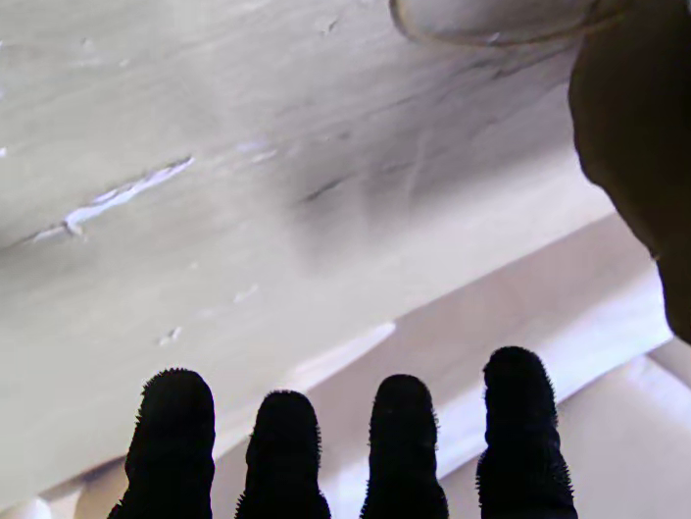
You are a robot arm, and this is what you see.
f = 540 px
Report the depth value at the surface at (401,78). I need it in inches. 8.2 in
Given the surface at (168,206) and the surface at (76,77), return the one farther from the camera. the surface at (168,206)
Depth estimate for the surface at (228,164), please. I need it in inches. 8.4 in
